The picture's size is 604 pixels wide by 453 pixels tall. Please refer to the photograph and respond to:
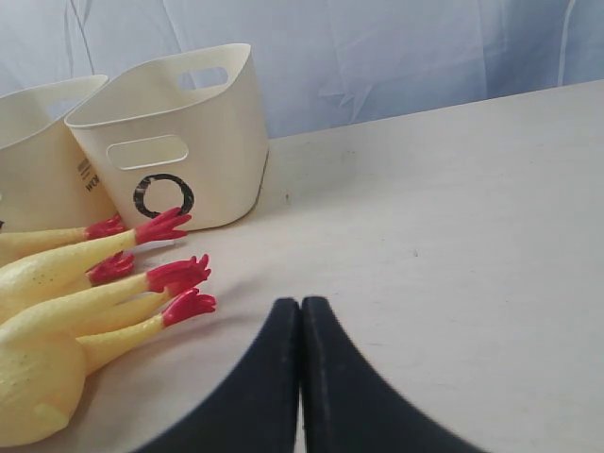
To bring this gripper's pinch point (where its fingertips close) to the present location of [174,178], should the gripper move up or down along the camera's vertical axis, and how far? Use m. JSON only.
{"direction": "up", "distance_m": 0.061}

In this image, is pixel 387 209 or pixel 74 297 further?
pixel 387 209

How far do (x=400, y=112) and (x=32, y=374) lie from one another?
666 mm

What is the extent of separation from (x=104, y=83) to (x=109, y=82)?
0.57 inches

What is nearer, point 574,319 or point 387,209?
point 574,319

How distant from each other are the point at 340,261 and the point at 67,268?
0.729 feet

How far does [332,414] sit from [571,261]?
359mm

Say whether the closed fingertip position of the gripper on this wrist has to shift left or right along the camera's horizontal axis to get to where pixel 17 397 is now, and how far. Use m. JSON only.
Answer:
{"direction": "left", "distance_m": 0.166}

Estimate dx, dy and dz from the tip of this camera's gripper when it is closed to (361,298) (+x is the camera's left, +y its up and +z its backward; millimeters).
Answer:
(-50, -42, -255)

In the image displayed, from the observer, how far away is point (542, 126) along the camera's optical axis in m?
0.55

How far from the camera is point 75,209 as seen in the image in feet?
1.67

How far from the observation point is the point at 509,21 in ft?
2.27

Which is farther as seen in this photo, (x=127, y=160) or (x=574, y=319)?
(x=127, y=160)

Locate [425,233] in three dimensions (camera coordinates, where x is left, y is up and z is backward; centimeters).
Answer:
(-11.5, -2.5, -42.8)

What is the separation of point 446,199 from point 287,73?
0.42m

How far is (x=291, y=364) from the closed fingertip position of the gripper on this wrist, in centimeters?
3.4

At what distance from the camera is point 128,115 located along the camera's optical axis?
1.965 ft

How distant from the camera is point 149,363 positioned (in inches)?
14.38

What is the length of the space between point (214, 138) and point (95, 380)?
0.23 m

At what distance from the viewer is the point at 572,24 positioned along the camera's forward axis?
68.0 centimetres

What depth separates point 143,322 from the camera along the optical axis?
364 mm

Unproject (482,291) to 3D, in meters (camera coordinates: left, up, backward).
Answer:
(-0.139, -0.064, -0.356)

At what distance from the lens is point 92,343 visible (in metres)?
0.34

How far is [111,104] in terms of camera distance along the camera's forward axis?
1.873 ft

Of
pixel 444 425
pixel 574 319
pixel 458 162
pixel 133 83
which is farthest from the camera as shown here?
pixel 133 83

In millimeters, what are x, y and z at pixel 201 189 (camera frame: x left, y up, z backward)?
(102, 18, -480)

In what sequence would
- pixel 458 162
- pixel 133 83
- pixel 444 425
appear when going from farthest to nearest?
1. pixel 133 83
2. pixel 458 162
3. pixel 444 425
